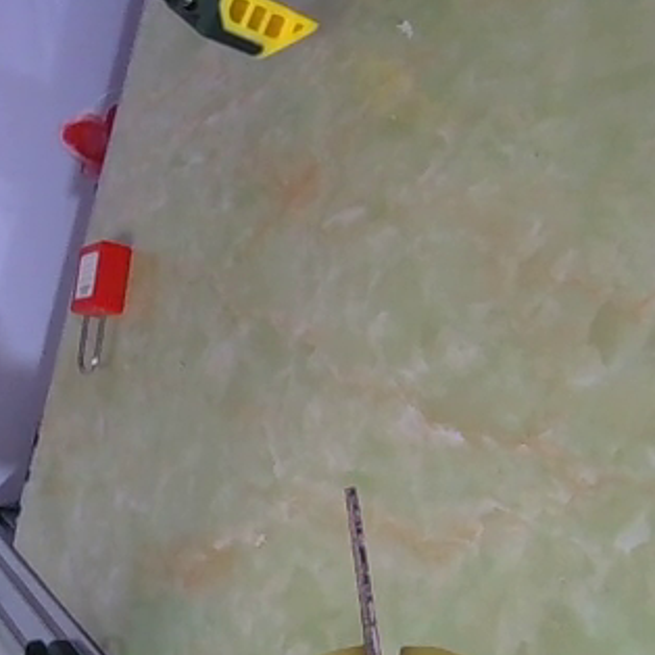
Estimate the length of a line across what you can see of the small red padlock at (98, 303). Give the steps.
True span ≈ 9.3 cm
Edges: (85, 372), (110, 241)
Span in the image = √((110 − 85)² + (372 − 241)²) = 133 px
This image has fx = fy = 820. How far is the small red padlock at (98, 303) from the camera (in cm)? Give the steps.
Depth = focal length × true span / span in the image = 820 × 9.3 / 133 = 57.3 cm
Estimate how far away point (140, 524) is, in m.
0.467
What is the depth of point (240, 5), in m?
0.352
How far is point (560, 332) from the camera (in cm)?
27.6
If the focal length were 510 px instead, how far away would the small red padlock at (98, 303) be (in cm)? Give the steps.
Depth = focal length × true span / span in the image = 510 × 9.3 / 133 = 35.7 cm
